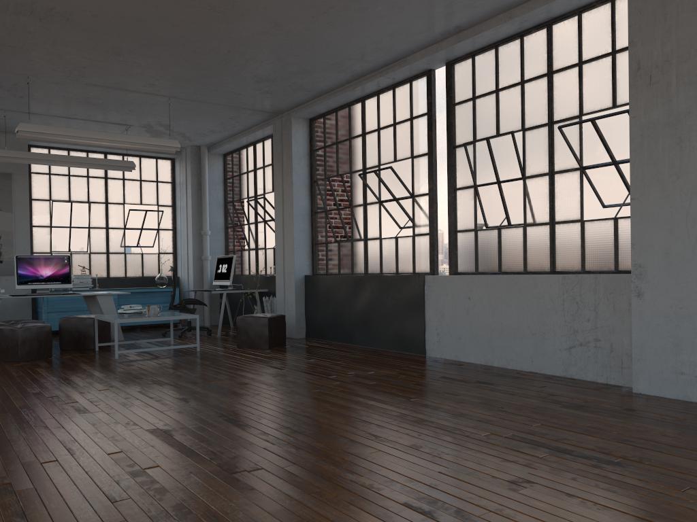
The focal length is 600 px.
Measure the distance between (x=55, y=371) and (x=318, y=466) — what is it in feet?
13.7

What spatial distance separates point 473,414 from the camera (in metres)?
3.93

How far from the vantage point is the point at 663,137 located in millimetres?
4306

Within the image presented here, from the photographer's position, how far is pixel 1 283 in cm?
961

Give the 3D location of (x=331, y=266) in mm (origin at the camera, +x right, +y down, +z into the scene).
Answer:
(-242, -163, 8417)

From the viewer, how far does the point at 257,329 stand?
24.7 feet

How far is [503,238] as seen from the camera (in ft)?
19.4

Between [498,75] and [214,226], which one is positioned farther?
[214,226]

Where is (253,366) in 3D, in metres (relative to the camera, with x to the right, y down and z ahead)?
(-0.97, 0.90, 6.15)

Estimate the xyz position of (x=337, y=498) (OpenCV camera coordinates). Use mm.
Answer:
(-47, 926, 2528)

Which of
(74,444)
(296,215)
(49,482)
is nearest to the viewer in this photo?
(49,482)

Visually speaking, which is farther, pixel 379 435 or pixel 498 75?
pixel 498 75

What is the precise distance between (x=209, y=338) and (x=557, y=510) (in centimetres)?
704

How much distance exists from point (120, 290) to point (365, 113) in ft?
17.6

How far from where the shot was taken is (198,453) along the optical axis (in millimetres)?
3202

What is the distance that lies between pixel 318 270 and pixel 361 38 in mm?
3574

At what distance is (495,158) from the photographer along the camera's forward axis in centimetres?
588

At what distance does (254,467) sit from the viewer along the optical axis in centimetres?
293

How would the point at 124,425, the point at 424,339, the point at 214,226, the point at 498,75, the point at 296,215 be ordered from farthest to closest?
the point at 214,226
the point at 296,215
the point at 424,339
the point at 498,75
the point at 124,425

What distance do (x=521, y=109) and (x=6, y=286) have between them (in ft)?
27.3

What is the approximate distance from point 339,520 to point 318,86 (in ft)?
20.3

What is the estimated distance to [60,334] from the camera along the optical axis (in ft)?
25.4

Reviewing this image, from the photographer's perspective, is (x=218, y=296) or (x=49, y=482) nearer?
(x=49, y=482)
